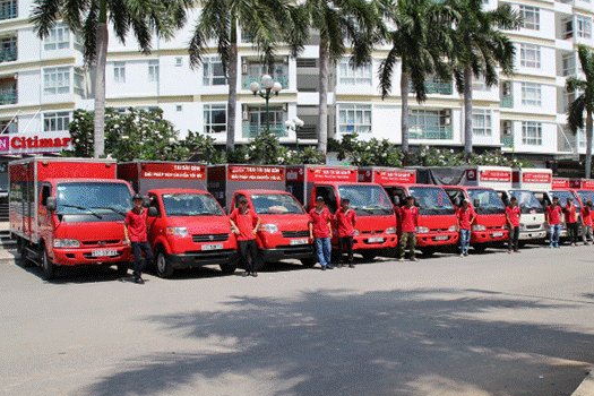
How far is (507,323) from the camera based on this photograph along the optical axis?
7.57 m

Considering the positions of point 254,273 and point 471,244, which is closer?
point 254,273

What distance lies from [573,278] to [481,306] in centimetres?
416

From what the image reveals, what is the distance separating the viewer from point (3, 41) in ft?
145

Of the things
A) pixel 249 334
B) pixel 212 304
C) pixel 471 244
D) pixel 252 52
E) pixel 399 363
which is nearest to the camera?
pixel 399 363

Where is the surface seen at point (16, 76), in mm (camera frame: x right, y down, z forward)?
(-20276, -8784, 42064)

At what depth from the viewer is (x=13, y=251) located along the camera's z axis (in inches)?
680

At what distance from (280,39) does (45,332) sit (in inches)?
658

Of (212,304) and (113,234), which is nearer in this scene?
(212,304)

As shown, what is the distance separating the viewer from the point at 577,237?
72.4 ft

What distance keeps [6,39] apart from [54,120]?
9.05m

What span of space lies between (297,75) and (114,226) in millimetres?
31311

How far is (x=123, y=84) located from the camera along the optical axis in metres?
39.6

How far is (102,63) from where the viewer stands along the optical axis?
69.9 ft

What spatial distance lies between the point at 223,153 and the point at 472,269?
13.0 metres

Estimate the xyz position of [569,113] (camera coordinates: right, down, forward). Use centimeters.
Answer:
(1891, -585, 3935)

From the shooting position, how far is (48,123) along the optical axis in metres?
40.6

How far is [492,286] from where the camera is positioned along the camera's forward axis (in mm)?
10694

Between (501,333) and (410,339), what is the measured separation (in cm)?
126

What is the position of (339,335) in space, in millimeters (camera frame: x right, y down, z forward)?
(524, 1675, 6931)

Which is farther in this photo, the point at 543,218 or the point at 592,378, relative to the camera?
the point at 543,218

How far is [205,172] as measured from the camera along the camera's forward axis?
50.8 feet

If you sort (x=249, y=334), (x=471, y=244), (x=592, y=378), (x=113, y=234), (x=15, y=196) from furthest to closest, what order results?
(x=471, y=244), (x=15, y=196), (x=113, y=234), (x=249, y=334), (x=592, y=378)
